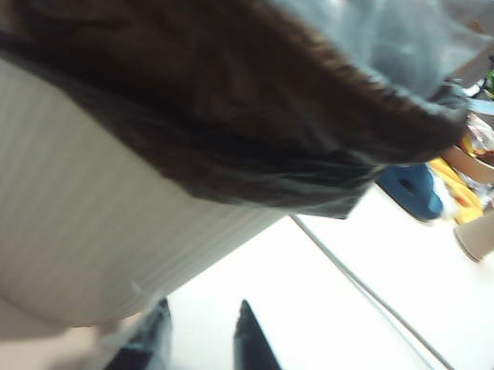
How far is the black garbage bag at (119, 9) from the tool's pointing line, up or down, in the wrist camera image?
A. up: 5.0 cm B. down: 5.0 cm
A

Forward distance along the approach axis, fingertips to the black garbage bag at (119, 9)?
A. 7.4 cm B. 15.4 cm C. 5.1 cm D. 10.7 cm
A

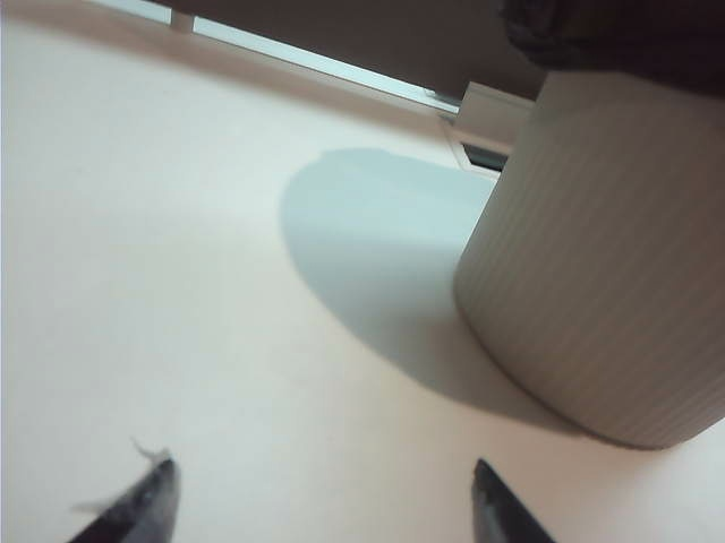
Forward distance along the approach axis, fingertips to the cream ribbed trash can?
A. 7.3 cm B. 10.5 cm C. 21.4 cm D. 15.0 cm
D

